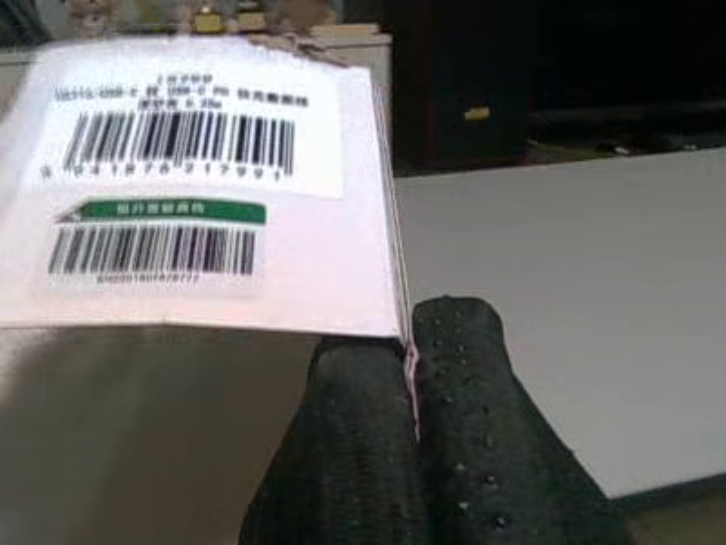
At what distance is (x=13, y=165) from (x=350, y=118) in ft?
0.170

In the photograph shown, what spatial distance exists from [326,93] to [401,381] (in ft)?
0.211

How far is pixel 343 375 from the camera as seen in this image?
7.4cm

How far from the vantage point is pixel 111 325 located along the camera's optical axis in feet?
0.280

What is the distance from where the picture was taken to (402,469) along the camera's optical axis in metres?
0.063

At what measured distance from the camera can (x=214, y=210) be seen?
9.7 cm

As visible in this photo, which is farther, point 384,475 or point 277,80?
point 277,80

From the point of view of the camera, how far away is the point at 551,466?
2.59 inches

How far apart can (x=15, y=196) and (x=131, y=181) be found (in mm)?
16

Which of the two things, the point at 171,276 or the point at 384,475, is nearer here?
the point at 384,475

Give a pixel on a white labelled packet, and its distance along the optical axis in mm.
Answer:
[191, 207], 97 mm

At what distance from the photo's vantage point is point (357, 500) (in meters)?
0.060

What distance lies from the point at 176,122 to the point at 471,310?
0.053 m

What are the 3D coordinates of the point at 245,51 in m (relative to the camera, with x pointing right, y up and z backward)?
(-0.021, 0.039, -0.129)

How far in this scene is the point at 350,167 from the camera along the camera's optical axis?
4.34 inches

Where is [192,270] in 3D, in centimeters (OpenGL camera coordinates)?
(-2.1, 0.0, -8.9)

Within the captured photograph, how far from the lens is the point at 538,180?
900mm

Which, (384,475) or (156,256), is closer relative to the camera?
(384,475)
